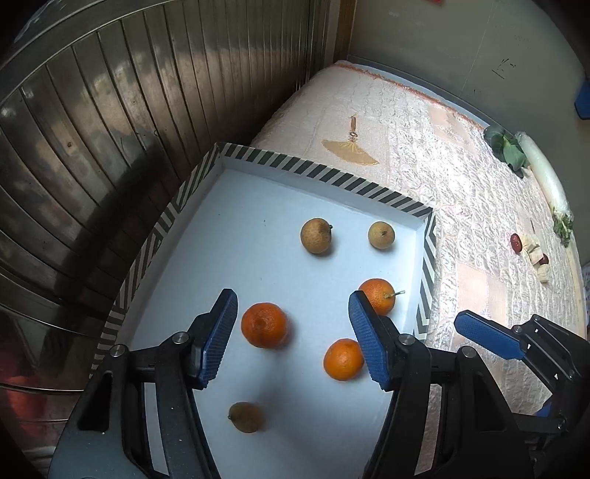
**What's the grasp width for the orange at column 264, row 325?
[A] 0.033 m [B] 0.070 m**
A

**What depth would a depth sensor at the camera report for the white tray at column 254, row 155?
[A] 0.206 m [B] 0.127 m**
A

